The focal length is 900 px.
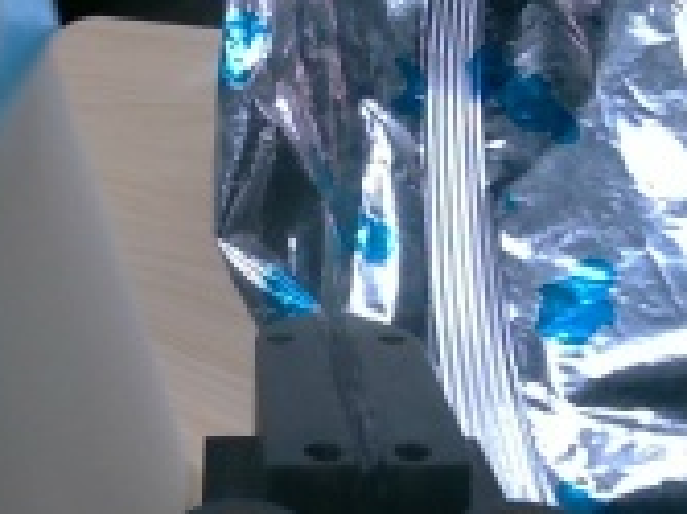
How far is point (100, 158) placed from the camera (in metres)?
0.530

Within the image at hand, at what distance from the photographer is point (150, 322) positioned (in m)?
0.397

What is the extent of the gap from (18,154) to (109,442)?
3.69 inches

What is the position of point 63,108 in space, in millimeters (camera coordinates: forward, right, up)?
(226, -72, 38)

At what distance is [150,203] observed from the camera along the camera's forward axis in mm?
478

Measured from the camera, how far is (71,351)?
237mm

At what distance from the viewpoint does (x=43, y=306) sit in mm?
224

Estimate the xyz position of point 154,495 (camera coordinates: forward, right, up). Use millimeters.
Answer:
(280, -61, -77)

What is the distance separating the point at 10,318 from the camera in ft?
0.693

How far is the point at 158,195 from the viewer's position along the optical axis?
48.5 centimetres

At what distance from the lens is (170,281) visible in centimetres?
41.9

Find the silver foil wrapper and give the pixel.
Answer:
(615, 252)

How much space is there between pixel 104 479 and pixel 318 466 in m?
0.198
